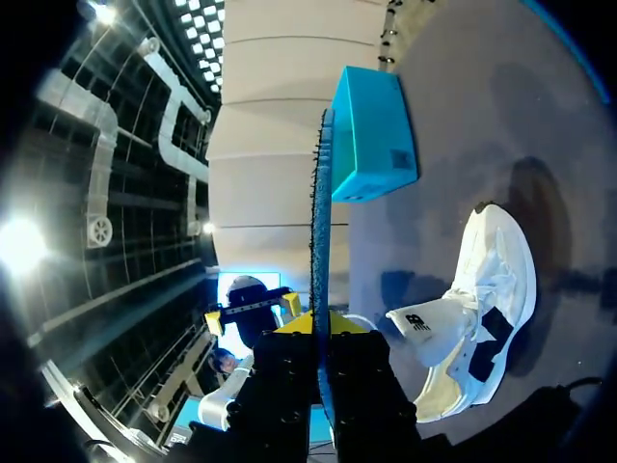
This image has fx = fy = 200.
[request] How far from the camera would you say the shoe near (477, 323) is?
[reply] 14.3 cm.
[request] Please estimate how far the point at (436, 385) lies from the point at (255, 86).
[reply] 250.0 cm.
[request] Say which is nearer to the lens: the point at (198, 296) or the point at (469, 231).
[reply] The point at (469, 231).
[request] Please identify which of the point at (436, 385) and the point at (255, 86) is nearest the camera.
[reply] The point at (436, 385).
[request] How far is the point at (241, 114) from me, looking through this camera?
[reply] 173.6 cm.
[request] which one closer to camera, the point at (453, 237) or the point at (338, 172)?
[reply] The point at (453, 237).
